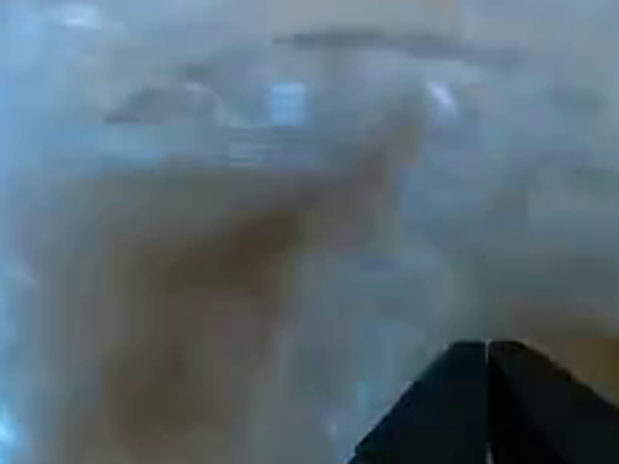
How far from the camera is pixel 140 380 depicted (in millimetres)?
189

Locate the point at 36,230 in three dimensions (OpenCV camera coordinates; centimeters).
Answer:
(-5.7, 0.0, 18.8)

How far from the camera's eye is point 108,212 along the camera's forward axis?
0.619 feet

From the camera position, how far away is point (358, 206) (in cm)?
18.8

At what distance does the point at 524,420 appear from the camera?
0.082 m

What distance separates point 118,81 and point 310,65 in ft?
0.138

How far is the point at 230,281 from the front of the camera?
0.626ft

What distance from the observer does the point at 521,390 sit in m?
0.087

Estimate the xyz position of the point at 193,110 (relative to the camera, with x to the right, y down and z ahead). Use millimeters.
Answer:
(-24, -26, 189)

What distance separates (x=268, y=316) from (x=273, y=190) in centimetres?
2.7

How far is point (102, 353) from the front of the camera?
0.189 metres

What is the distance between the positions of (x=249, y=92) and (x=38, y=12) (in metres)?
0.052

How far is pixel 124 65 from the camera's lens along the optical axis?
0.633 feet

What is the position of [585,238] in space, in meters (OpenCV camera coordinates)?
(0.060, 0.001, 0.182)

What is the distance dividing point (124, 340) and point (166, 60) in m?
0.061

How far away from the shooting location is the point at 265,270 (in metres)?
0.191
